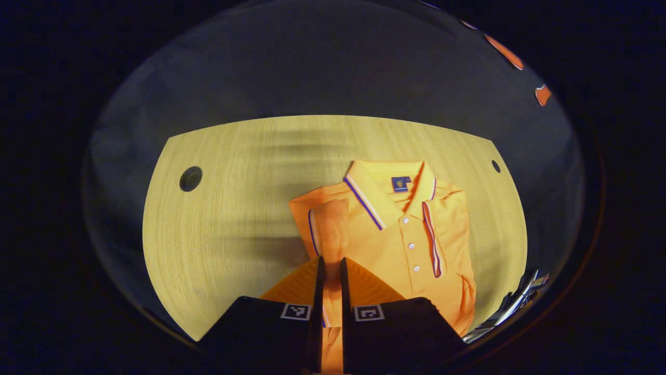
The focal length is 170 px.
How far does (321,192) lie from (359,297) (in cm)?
18.9

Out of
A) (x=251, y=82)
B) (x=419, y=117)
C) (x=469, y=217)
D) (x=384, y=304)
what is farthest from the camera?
(x=419, y=117)

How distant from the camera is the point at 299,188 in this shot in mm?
258

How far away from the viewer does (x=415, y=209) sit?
0.249 metres

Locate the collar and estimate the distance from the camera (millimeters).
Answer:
[388, 190], 265 millimeters

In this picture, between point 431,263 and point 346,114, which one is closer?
point 431,263

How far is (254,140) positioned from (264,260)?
0.805 ft

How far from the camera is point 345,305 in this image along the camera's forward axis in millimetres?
75

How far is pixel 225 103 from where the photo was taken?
0.228 metres

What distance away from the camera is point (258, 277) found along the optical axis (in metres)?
0.192

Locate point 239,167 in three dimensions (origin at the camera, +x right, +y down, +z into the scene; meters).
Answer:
(-0.164, -0.045, 0.260)

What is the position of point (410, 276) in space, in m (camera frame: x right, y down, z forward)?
(0.121, 0.152, 0.206)

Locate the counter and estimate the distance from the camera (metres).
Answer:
[228, 208], 0.229 metres

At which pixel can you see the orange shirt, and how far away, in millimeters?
(400, 245), 227 millimeters

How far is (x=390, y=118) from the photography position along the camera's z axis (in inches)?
13.79

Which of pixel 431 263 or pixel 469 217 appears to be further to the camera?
pixel 469 217

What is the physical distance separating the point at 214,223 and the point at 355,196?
23.5 cm

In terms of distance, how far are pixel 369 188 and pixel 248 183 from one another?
19.7 centimetres

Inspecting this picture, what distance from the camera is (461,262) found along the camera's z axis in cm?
21.7

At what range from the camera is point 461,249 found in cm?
22.8
